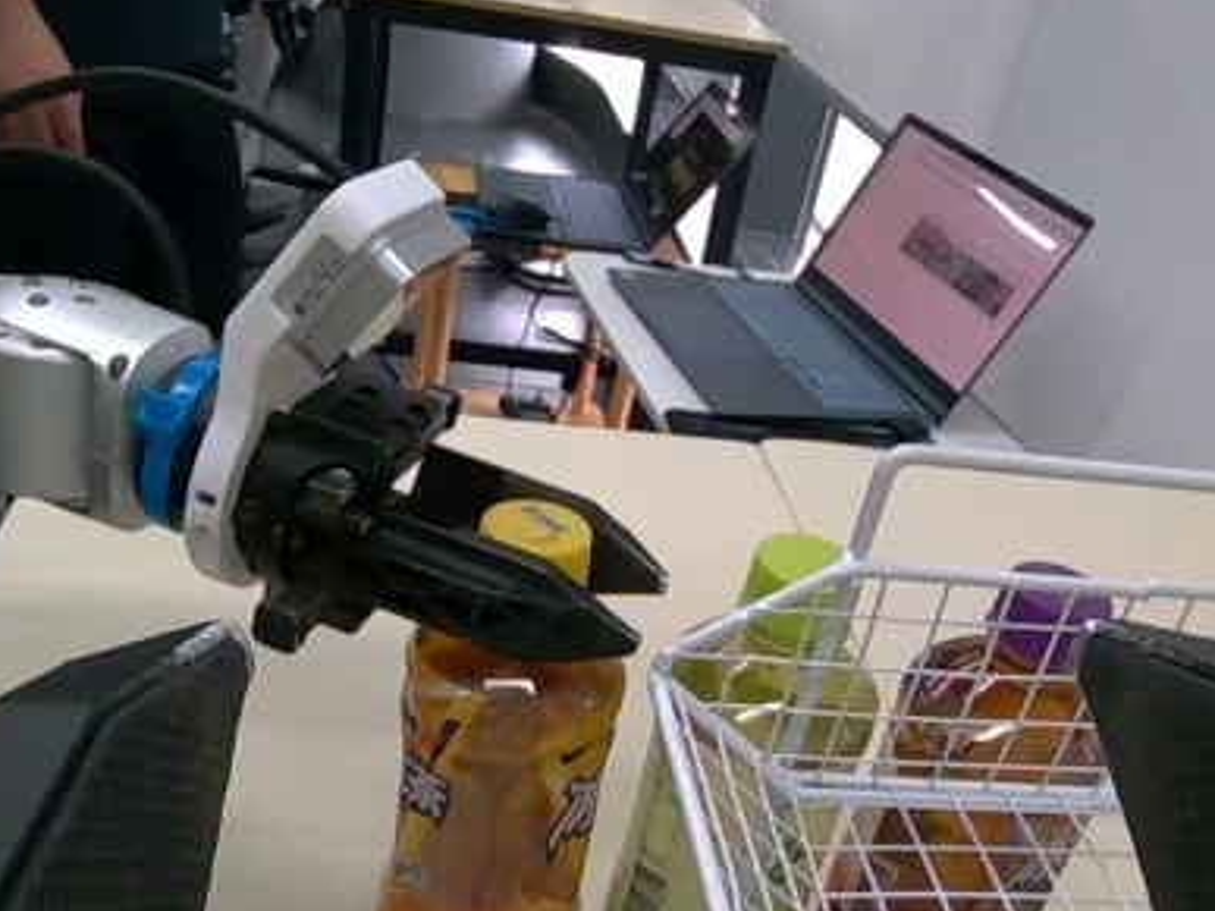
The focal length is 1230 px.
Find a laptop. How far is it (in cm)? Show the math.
Position in the image: (943, 243)
Endpoints: (699, 390), (1062, 202)
Apparent size = sqrt((1062 - 699)^2 + (390 - 202)^2) = 409 px
Real size ≈ 35.7 cm
Depth = focal length * real size / apparent size = 1230 * 35.7 / 409 = 107.4 cm
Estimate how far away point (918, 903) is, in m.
0.357
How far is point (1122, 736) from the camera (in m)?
0.099
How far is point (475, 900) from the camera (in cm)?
35.0
